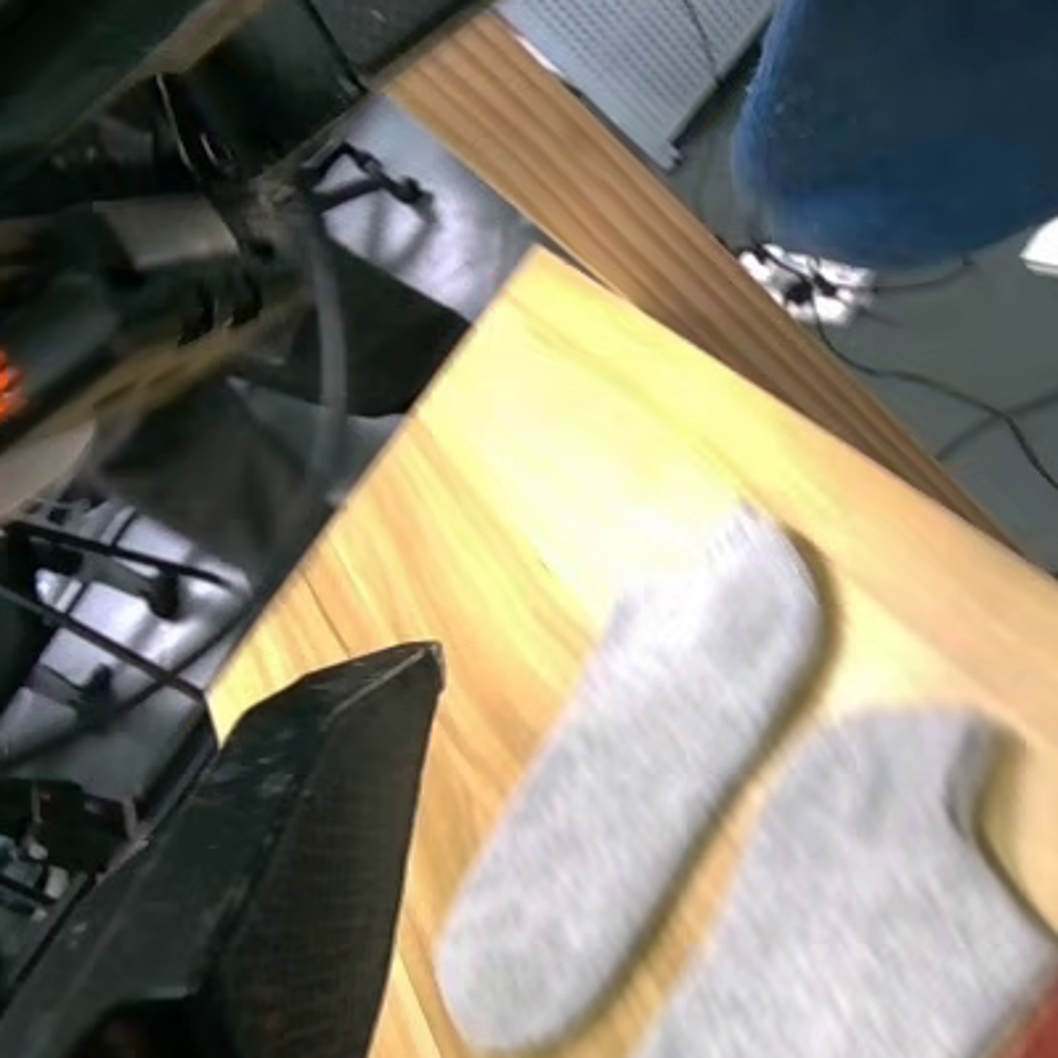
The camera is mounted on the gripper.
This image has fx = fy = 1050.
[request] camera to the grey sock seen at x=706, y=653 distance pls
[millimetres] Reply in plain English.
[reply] From the viewpoint of this photo, the grey sock seen at x=706, y=653 is 331 mm away.
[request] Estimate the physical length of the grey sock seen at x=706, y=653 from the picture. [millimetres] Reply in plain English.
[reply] The estimate for the length of the grey sock seen at x=706, y=653 is 185 mm.
